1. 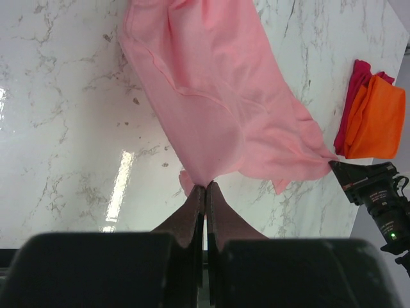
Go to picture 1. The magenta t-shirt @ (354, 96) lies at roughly 61 centimetres from the camera.
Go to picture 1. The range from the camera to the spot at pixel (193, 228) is 8 centimetres.
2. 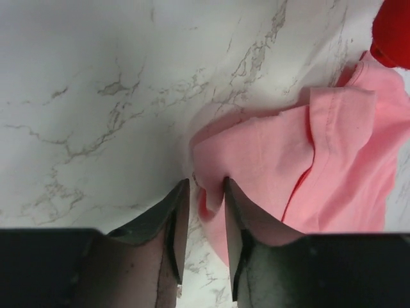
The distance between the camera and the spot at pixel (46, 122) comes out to 10 centimetres.
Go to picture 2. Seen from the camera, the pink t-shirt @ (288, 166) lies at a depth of 19 centimetres.
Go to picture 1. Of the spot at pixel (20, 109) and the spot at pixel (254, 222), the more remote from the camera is the spot at pixel (254, 222).
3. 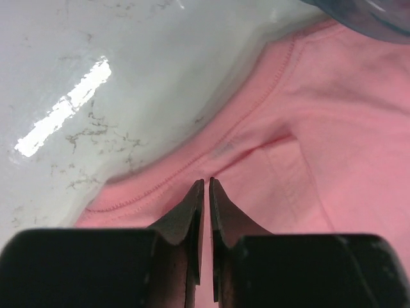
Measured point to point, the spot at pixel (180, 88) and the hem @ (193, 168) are 5 centimetres apart.
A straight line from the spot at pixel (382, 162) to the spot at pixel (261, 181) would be 12 centimetres long.
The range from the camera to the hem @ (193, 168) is 17 centimetres.
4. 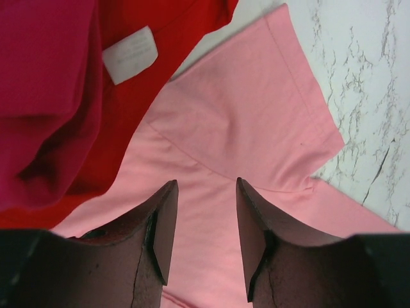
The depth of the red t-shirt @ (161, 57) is 13 centimetres.
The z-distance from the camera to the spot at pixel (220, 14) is 16 centimetres.
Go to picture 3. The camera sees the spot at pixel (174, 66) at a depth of 15 centimetres.
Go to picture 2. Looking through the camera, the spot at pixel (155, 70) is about 12 centimetres away.
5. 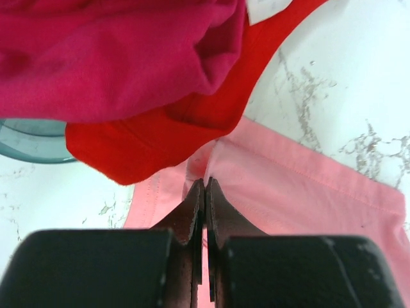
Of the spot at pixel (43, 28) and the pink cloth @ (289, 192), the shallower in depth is the spot at pixel (43, 28).
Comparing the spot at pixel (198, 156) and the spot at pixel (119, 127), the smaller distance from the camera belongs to the spot at pixel (119, 127).
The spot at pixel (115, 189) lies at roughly 23 centimetres from the camera.
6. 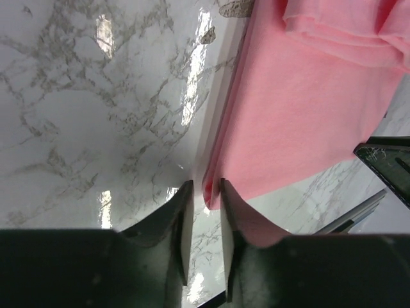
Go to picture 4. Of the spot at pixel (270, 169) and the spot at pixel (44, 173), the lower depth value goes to the spot at pixel (44, 173).
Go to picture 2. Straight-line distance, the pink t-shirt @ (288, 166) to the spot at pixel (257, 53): 8 centimetres.
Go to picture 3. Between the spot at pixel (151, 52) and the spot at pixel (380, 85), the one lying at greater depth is the spot at pixel (380, 85).
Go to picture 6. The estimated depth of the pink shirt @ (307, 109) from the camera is 18 centimetres.
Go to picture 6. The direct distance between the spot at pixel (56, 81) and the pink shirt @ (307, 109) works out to 15 centimetres.
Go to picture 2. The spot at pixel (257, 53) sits 16 centimetres from the camera.
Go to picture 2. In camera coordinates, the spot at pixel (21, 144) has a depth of 10 centimetres.
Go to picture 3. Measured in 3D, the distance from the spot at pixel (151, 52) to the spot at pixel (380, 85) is 17 centimetres.
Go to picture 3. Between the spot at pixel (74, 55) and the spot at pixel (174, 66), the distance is 5 centimetres.
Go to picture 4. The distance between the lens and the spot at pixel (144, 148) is 22 centimetres.
